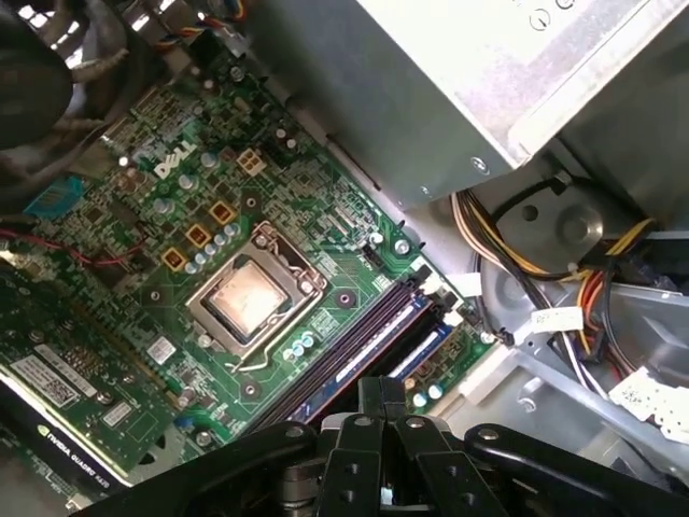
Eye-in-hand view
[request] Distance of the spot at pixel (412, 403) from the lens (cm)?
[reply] 24.0cm
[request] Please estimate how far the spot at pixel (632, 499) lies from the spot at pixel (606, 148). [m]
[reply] 0.197m
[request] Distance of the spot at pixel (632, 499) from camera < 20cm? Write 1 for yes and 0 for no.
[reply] 1
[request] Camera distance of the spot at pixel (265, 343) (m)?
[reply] 0.238m
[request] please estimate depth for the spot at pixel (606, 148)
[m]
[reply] 0.223m
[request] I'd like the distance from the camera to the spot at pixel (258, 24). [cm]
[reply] 18.1cm
